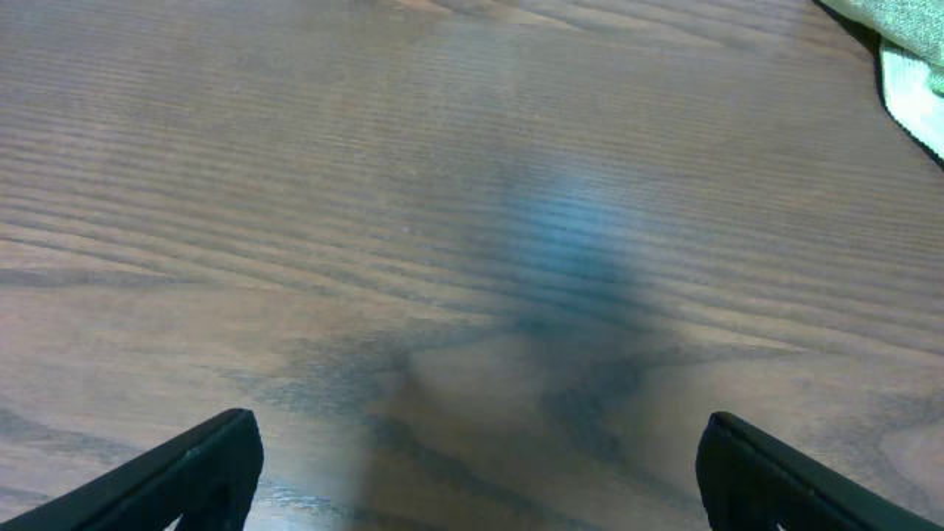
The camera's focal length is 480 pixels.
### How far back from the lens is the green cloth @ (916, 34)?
Its depth is about 261 mm.

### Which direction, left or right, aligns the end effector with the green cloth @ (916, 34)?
Going by the photo, right.

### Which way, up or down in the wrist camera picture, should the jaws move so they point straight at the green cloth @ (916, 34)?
Go up.

